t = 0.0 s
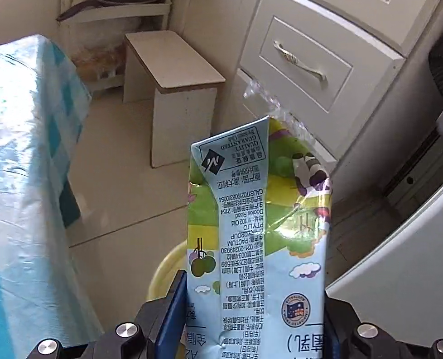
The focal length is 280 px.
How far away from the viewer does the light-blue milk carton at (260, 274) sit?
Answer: 8.7 centimeters from the camera.
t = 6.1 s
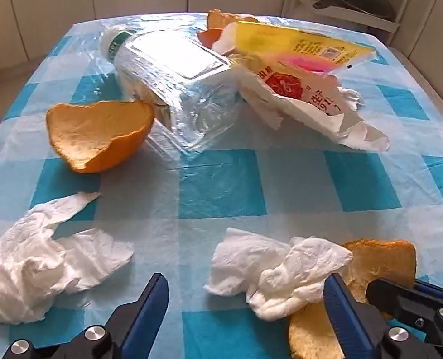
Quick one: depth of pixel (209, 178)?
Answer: Close to 18.6 centimeters.
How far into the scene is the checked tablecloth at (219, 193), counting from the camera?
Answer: 17.9 centimeters or so.
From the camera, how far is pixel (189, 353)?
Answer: The depth is 12.0 centimeters.
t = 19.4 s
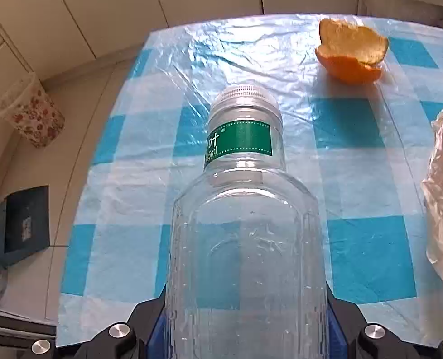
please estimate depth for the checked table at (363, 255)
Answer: Approximately 14.6 centimeters.
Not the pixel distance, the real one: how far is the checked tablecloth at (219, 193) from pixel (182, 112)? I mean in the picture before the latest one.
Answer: Looks like 5.7 centimeters.
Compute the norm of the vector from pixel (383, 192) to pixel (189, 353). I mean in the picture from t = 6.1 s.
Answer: It comes to 17.5 centimeters.
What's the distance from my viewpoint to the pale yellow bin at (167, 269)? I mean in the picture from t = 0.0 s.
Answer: Approximately 32.3 centimeters.
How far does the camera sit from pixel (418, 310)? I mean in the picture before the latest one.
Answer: I'd say 9.6 centimeters.
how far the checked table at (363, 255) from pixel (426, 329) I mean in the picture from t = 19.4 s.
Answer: Roughly 6.3 centimeters in a straight line.
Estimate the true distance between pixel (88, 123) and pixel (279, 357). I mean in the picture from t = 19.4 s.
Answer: Roughly 107.1 centimeters.
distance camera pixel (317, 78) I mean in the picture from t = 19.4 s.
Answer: Maybe 23.0 centimeters.
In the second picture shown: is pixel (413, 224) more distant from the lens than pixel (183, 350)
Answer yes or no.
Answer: yes
